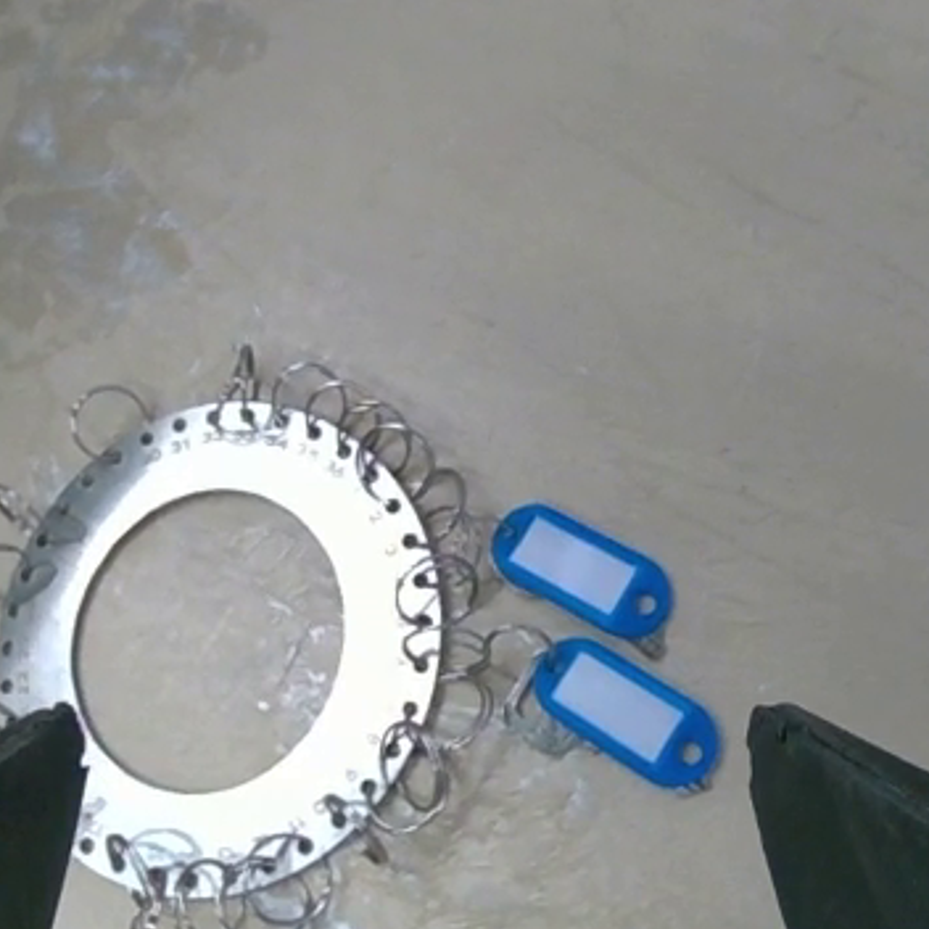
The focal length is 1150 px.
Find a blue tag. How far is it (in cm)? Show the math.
Location: (608, 700)
Edge pixels: (543, 660), (713, 767)
Span in the image = sqrt((713 - 543)**2 + (767 - 660)**2) = 201 px
Real span ~ 4.9 cm
Distance from the camera = focal length * real span / span in the image = 1150 * 4.9 / 201 = 28.0 cm
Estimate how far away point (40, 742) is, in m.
0.132
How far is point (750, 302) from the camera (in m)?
0.309
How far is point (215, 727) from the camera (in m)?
0.318
